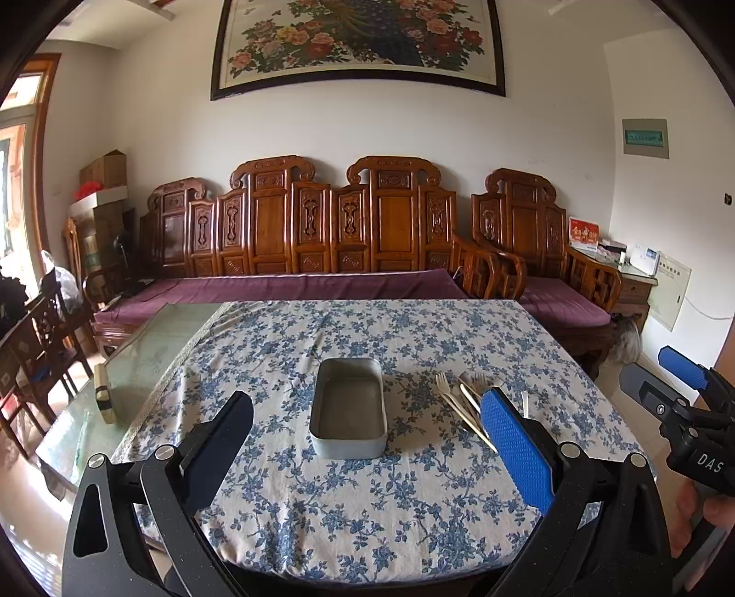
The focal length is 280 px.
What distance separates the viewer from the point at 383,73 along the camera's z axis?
3.846 feet

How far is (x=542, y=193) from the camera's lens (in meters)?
1.42

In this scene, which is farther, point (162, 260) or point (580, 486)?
point (162, 260)

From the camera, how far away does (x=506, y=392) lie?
53.4 cm

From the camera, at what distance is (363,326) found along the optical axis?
0.79 meters

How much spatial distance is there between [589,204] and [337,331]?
196.6 cm

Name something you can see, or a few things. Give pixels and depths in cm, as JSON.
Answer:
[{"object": "rectangular grey metal tin", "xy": [348, 410], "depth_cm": 51.0}]

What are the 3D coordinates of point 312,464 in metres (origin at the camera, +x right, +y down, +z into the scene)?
(-0.087, 0.242, 0.397)

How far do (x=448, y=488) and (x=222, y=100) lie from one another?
6.768ft

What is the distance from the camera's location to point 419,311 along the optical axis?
0.88 meters

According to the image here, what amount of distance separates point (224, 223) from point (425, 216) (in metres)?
1.18

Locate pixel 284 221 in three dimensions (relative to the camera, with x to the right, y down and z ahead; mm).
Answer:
(-466, -512, 1485)

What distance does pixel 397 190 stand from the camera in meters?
1.45

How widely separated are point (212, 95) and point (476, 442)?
2.09 m

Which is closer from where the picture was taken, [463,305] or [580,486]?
[580,486]

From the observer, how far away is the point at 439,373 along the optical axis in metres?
0.60

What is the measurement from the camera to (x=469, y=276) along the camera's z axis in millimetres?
1261

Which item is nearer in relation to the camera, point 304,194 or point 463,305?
point 463,305
